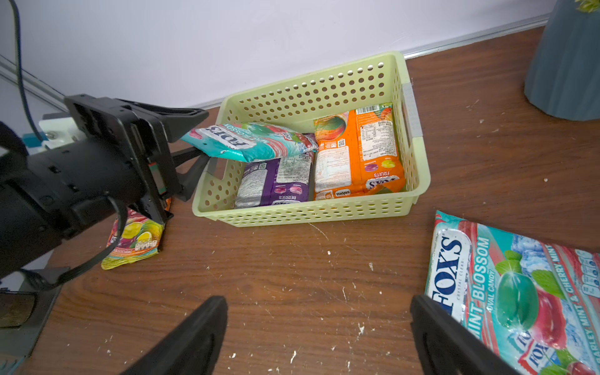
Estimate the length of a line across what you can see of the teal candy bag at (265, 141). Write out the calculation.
Real size: about 19.2 cm
Opposite edges: (191, 144), (313, 140)
Size in the image = sqrt((313 - 191)^2 + (144 - 140)^2) = 122 px
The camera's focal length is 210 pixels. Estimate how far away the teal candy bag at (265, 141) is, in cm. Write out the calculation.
Distance from the camera = focal length * real size / size in the image = 210 * 19.2 / 122 = 33.0 cm
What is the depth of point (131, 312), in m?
0.362
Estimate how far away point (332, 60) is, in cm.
43.7
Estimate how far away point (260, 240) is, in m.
0.340
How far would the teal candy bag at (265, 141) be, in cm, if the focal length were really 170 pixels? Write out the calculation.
Distance from the camera = focal length * real size / size in the image = 170 * 19.2 / 122 = 26.8 cm
